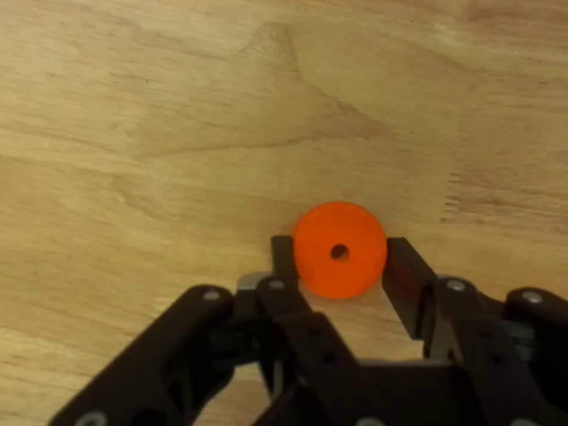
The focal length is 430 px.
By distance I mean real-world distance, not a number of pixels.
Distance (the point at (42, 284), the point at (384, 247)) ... 0.134 m
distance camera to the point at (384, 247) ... 0.166 m
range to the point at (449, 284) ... 0.128 m
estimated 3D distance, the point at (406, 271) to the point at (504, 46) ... 0.114 m
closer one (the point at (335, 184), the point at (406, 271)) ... the point at (406, 271)
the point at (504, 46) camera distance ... 0.191 m
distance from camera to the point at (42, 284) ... 0.166 m
